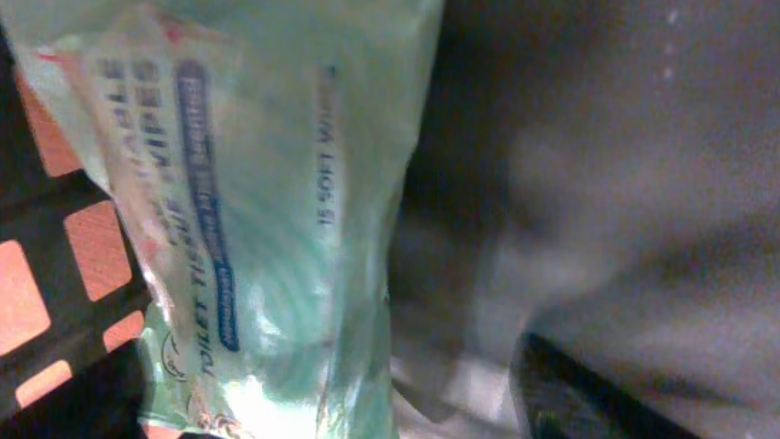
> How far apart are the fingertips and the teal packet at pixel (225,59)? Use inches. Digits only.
2.5
